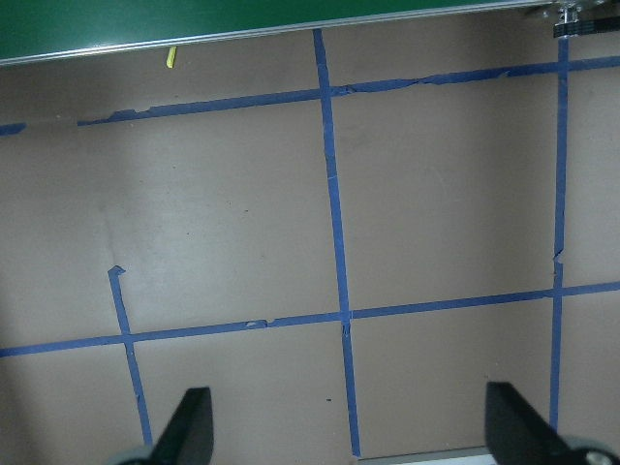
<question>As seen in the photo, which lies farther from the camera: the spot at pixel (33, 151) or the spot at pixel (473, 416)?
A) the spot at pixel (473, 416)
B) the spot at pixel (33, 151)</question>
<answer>A)</answer>
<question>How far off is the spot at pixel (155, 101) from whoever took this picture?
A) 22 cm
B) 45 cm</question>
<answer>B)</answer>
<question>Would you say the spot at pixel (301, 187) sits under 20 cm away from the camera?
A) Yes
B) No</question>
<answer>B)</answer>
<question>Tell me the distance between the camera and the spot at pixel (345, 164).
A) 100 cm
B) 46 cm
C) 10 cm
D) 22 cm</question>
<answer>B)</answer>
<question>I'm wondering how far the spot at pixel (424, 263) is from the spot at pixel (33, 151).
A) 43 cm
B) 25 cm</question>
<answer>A)</answer>
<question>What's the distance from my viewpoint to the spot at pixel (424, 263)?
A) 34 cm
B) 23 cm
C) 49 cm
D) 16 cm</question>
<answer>C)</answer>
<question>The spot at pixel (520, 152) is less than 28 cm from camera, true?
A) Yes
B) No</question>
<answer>B)</answer>
